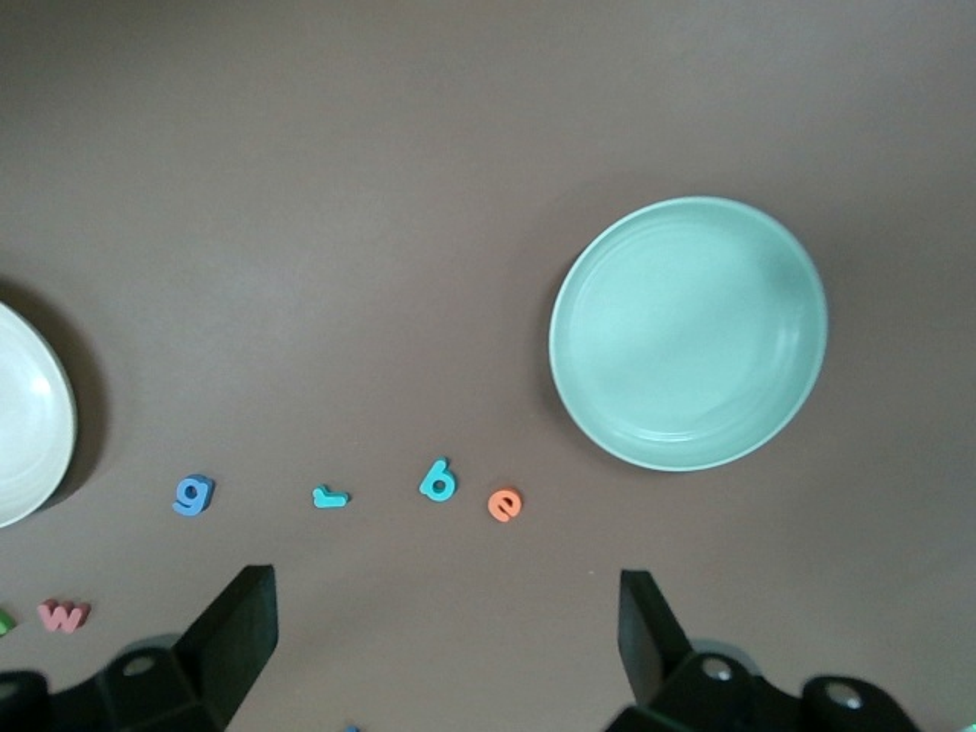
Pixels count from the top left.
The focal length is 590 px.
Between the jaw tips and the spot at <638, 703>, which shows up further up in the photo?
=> In the photo, the jaw tips appear further up.
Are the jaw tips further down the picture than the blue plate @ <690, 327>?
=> Yes.
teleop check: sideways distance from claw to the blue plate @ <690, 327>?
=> 6.4 inches right or so.
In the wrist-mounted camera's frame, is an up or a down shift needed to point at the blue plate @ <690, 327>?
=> Camera frame says up.
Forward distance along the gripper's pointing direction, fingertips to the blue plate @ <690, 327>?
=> 11.1 inches in the pointing direction.
